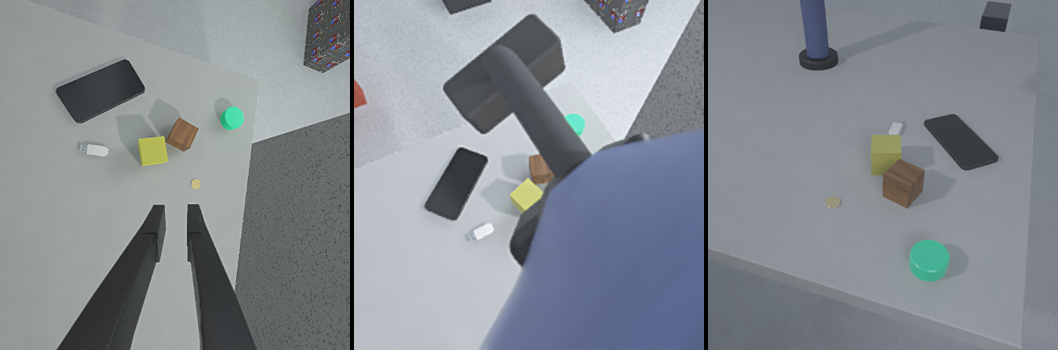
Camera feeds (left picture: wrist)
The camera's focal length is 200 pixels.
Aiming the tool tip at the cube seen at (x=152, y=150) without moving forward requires 5.5 cm left and 0.5 cm up.
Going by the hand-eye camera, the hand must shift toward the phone up.
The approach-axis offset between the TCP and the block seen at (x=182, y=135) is 24.8 cm.
